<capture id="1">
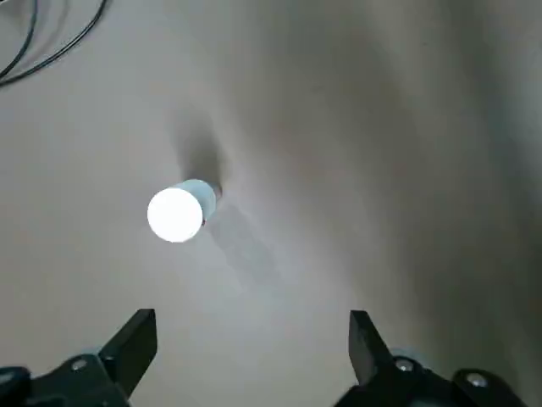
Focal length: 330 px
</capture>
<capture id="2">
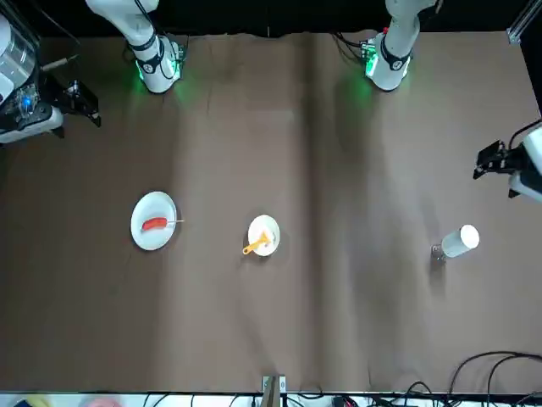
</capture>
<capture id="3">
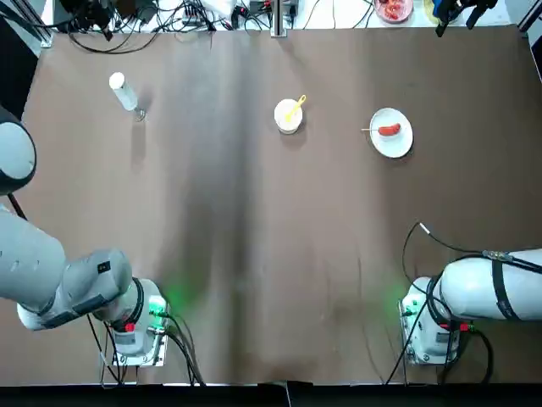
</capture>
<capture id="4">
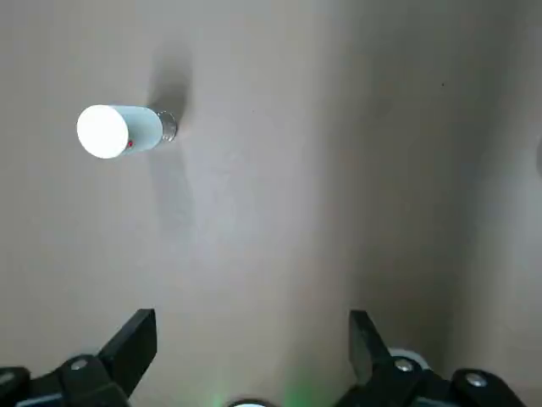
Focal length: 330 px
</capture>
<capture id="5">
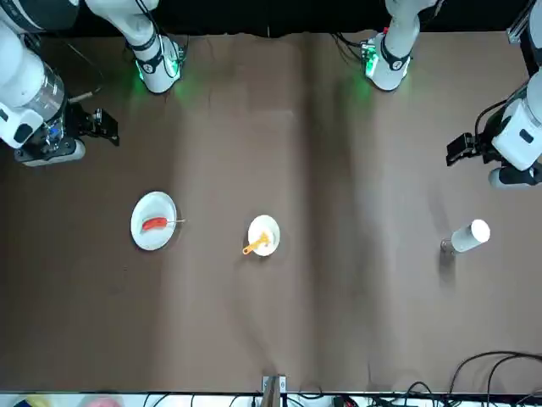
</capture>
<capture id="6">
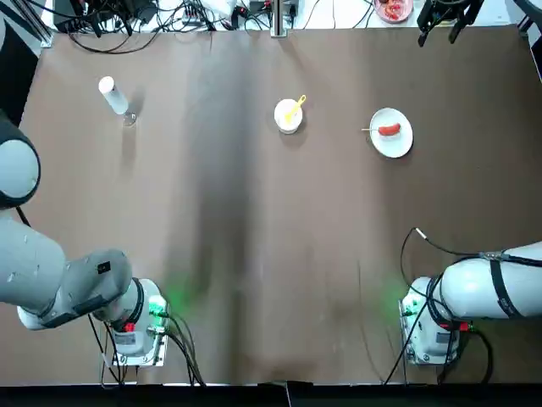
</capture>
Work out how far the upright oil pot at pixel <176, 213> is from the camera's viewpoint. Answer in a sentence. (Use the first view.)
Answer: The estimated depth of the upright oil pot at pixel <176, 213> from the camera is 355 millimeters.
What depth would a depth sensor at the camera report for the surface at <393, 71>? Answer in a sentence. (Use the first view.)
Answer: Looking through the camera, the surface at <393, 71> is about 510 millimeters away.
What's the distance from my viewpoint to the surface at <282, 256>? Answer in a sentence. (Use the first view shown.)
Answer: The surface at <282, 256> lies at roughly 551 millimeters from the camera.
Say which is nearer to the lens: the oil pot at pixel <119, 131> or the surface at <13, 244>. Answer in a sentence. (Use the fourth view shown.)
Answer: In the depth comparison of the oil pot at pixel <119, 131> and the surface at <13, 244>, the closer one is the oil pot at pixel <119, 131>.
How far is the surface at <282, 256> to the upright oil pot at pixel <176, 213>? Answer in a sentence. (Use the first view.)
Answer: The Euclidean distance from the surface at <282, 256> to the upright oil pot at pixel <176, 213> measures 242 millimeters.
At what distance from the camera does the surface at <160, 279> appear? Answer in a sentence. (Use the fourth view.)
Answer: The depth of the surface at <160, 279> is 616 millimeters.
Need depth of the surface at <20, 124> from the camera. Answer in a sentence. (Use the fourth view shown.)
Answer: Looking through the camera, the surface at <20, 124> is about 544 millimeters away.
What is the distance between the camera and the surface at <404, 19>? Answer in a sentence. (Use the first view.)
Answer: The estimated depth of the surface at <404, 19> from the camera is 499 millimeters.
